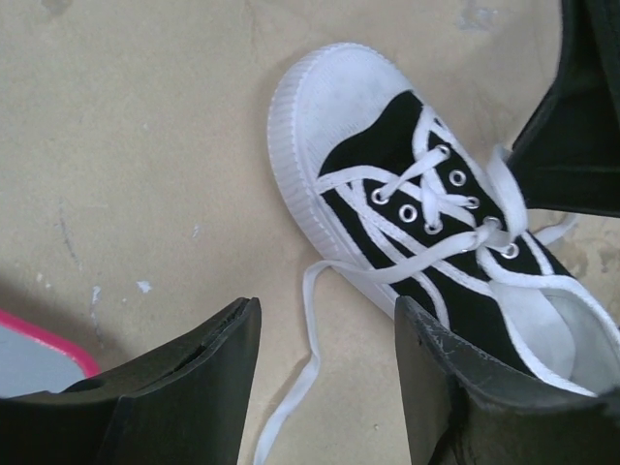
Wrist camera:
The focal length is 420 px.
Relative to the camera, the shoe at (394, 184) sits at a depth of 201 mm.
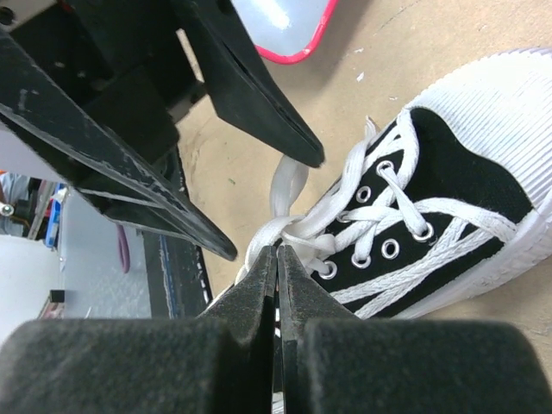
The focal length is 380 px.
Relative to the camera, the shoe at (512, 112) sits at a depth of 138 mm.
